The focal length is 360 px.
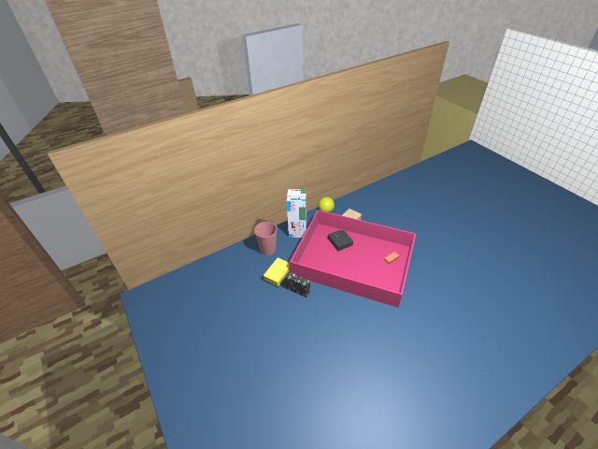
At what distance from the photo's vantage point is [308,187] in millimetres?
1959

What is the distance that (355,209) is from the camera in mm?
1583

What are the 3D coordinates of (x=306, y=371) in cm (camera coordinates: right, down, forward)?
(2.4, 43.9, 106.2)

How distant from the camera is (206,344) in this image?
1133 mm

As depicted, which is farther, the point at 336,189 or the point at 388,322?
the point at 336,189

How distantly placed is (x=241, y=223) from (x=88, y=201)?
0.71m

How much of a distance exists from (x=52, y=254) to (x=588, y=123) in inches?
119.50

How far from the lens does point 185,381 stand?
105.1 centimetres

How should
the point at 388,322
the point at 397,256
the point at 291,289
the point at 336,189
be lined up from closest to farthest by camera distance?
the point at 388,322 → the point at 291,289 → the point at 397,256 → the point at 336,189

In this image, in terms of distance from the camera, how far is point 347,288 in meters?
1.25

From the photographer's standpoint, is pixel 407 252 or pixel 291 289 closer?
pixel 291 289

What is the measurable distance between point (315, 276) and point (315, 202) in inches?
33.54

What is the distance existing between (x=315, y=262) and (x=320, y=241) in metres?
0.11

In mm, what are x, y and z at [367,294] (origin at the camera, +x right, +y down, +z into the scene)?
(237, 240, 1227)

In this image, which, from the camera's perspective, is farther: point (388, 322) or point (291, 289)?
point (291, 289)

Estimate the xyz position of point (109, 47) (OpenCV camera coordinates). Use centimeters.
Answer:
(-99.4, -93.0, 186.9)

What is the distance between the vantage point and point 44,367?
1974 mm

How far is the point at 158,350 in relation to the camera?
1.12m

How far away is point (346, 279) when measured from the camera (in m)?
1.22

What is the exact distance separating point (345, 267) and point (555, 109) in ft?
3.87

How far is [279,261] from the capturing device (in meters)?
1.33

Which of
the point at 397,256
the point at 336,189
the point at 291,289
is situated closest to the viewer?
the point at 291,289

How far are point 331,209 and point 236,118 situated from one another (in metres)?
0.55
